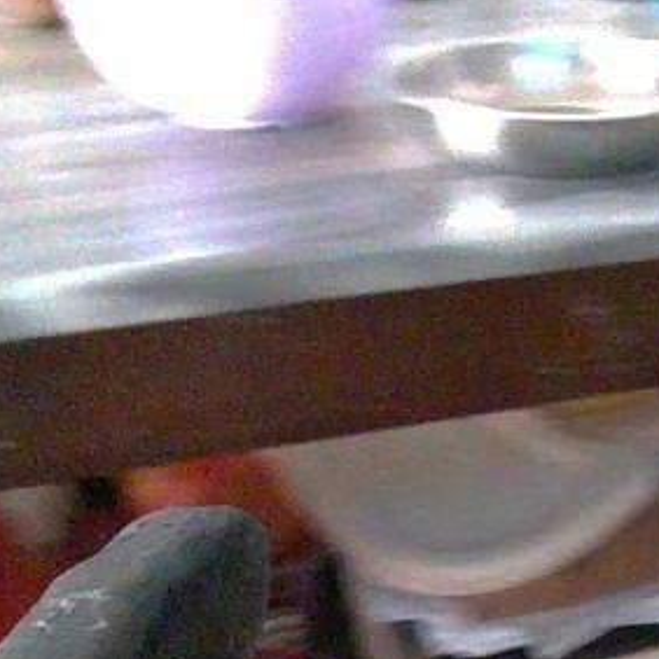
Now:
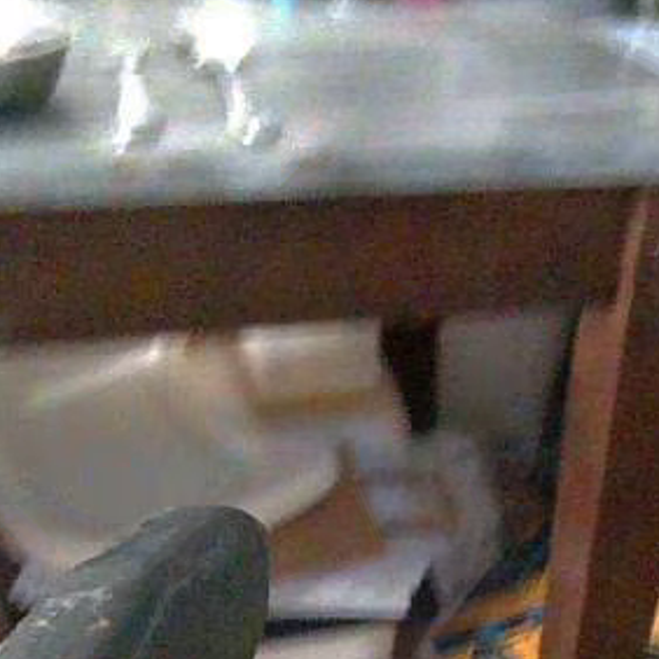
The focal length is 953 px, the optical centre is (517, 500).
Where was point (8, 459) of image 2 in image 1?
[339, 475]
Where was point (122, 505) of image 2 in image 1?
[467, 520]
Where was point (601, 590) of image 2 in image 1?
out of view
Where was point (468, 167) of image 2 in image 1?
out of view
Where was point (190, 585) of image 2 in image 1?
on the gripper
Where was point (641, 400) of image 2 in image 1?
out of view
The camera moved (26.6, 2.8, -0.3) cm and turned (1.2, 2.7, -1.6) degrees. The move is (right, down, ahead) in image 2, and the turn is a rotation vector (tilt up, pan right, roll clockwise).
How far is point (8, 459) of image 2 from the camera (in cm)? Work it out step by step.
Same point in image 1: (339, 475)
Lens distortion: small
With the camera's turn undone = (339, 475) rotated by (-1.2, -2.7, 1.6) degrees = (293, 489)
Parallax in x = 293 - 8 = 285 px
Pixels from centre = 293 - 517 = -224 px
Depth = (focal length · move right - pixels from centre · move ahead) / parallax = (953 · 26.6 - (-224) · (-0.3)) / 285 = (25349.8 - 67.2) / 285 = 25282.6 / 285 = 88.7 cm
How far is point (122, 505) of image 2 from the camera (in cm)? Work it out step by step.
Same point in image 1: (467, 520)
Lens distortion: small
With the camera's turn undone = (467, 520) rotated by (-1.2, -2.7, 1.6) degrees = (421, 538)
Parallax in x = 421 - 122 = 299 px
Pixels from centre = 421 - 517 = -96 px
Depth = (focal length · move right - pixels from centre · move ahead) / parallax = (953 · 26.6 - (-96) · (-0.3)) / 299 = (25349.8 - 28.8) / 299 = 25321 / 299 = 84.7 cm
